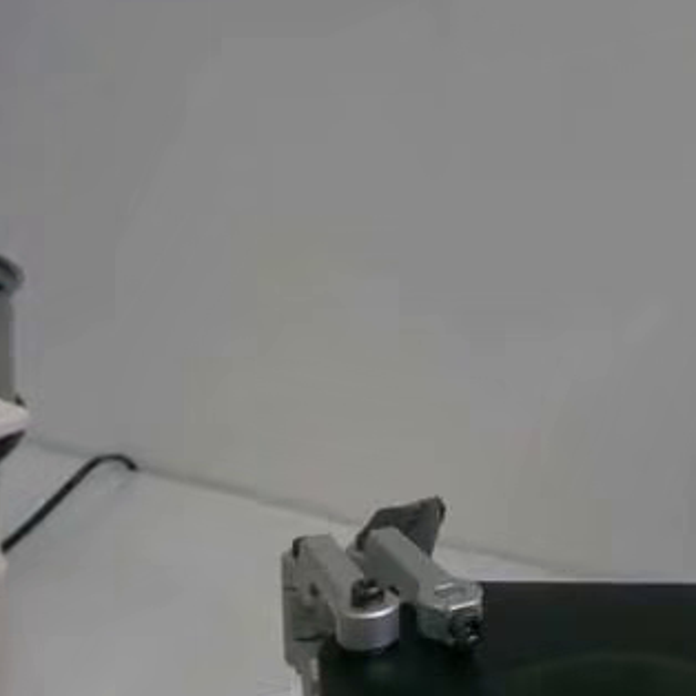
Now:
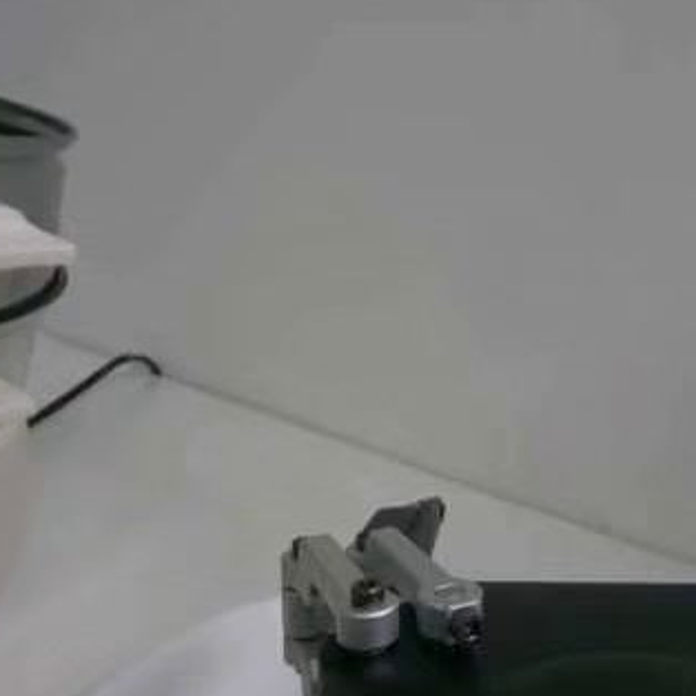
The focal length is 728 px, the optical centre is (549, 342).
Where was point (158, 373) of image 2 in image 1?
[134, 469]
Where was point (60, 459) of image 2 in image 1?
[42, 579]
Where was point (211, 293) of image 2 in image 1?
[179, 384]
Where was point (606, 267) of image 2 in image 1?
[565, 320]
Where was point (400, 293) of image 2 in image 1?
[366, 366]
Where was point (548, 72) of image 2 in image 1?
[487, 137]
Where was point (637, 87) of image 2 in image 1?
[574, 144]
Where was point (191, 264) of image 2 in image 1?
[156, 358]
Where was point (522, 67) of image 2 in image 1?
[460, 135]
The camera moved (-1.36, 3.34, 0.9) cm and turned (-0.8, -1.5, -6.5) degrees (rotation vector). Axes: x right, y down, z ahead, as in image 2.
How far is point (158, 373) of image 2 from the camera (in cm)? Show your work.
In image 1: (134, 469)
Lens distortion: small
Without the rotation = (134, 469) rotated by (0.8, 1.5, 6.5) degrees = (149, 411)
Disparity in y = 411 − 373 = 38 px
Pixels from centre = 411 − 342 = 69 px
Depth = (focal length × move down − pixels from centre × move ahead) ÷ disparity = (728 × 3.34 − 69 × 0.9) ÷ 38 = (2431.52 − 62.1) ÷ 38 = 2369.42 ÷ 38 = 62.4 cm
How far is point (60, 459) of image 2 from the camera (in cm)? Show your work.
In image 1: (42, 579)
Lens distortion: small
Without the rotation = (42, 579) rotated by (0.8, 1.5, 6.5) degrees = (49, 507)
Disparity in y = 507 − 459 = 48 px
Pixels from centre = 507 − 342 = 165 px
Depth = (focal length × move down − pixels from centre × move ahead) ÷ disparity = (728 × 3.34 − 165 × 0.9) ÷ 48 = (2431.52 − 148.5) ÷ 48 = 2283.02 ÷ 48 = 47.6 cm
